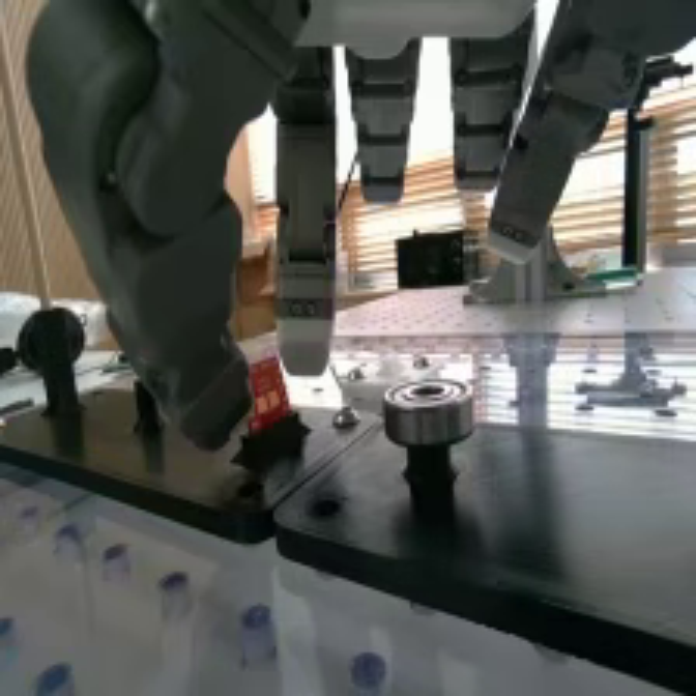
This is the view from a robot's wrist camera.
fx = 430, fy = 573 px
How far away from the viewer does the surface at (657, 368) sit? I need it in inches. 7.7 in
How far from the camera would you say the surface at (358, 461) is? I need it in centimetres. 12.5 cm
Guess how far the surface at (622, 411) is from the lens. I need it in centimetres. 15.2 cm
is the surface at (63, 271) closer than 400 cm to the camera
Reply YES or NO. YES
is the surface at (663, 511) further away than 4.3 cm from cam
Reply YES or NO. YES
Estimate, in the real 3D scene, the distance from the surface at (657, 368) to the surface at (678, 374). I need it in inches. 0.5 in
